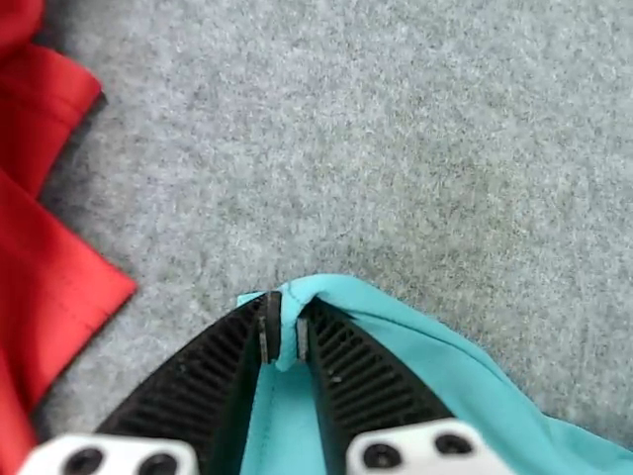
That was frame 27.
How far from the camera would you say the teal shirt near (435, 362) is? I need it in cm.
14.8 centimetres
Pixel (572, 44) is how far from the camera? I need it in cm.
20.5 centimetres
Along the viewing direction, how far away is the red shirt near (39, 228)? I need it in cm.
14.9 centimetres
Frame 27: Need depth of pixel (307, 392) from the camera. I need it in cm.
13.9 centimetres
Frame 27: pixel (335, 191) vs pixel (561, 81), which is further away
Pixel (561, 81)
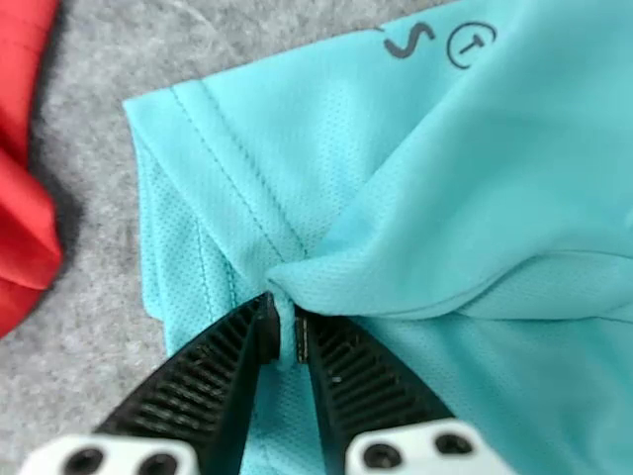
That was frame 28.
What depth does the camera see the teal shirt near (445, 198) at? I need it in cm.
11.6 centimetres
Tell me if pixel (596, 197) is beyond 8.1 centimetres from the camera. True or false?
True
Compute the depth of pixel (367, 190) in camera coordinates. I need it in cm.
11.6 centimetres
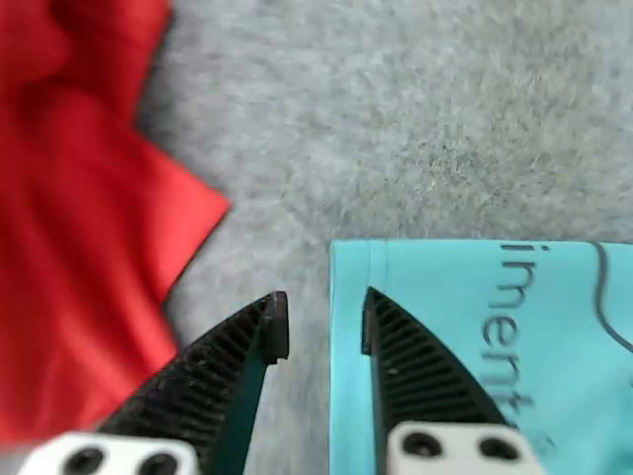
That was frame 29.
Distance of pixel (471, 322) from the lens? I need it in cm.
15.1 centimetres
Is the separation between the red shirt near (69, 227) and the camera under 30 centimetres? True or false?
True
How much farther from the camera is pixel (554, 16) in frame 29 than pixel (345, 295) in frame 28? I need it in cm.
3.0 centimetres
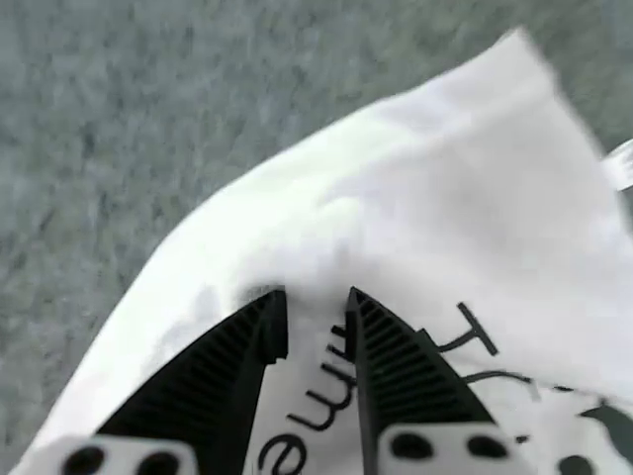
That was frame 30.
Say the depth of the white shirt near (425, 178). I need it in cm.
14.1 centimetres
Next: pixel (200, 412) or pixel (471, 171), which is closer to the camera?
Pixel (200, 412)
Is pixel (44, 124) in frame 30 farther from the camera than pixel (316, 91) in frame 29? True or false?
False
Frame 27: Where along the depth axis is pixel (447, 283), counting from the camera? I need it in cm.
17.5 centimetres
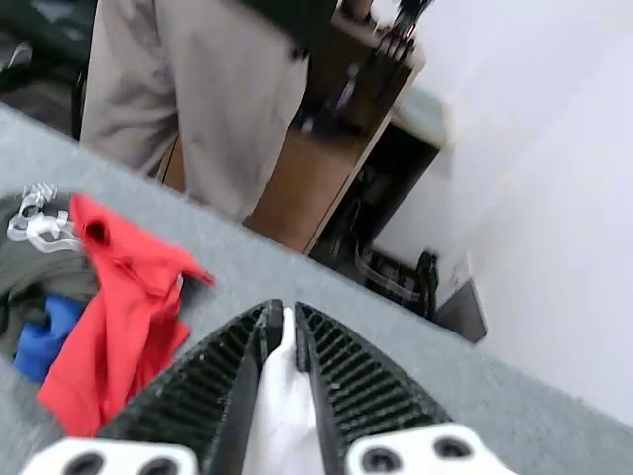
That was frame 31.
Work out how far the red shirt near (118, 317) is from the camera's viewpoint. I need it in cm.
39.4 centimetres
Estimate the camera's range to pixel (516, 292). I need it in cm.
112.2 centimetres
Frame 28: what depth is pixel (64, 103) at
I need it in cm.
12.4 centimetres
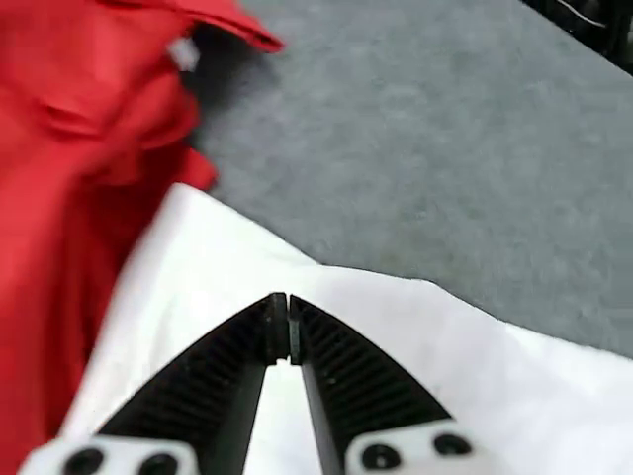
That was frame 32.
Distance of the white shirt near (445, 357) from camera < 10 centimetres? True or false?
False
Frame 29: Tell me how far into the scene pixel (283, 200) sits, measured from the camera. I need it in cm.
14.9 centimetres
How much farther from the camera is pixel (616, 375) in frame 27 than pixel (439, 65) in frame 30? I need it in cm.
4.2 centimetres
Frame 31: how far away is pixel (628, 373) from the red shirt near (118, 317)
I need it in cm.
84.3 centimetres
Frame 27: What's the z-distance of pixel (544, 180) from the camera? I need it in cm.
19.0 centimetres
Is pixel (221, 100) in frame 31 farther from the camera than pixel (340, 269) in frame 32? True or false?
True
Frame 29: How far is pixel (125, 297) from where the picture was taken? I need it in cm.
14.5 centimetres
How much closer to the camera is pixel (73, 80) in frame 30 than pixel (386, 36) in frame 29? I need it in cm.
2.0 centimetres
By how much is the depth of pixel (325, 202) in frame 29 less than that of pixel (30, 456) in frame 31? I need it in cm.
19.8 centimetres
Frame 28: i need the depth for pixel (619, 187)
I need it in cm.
11.9 centimetres
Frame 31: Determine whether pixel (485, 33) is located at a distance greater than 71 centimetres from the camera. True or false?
True
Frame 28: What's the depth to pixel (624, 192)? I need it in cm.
11.9 centimetres
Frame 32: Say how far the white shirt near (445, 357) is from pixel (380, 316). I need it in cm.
3.9 centimetres
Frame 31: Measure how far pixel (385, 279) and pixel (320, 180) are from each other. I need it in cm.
60.9 centimetres
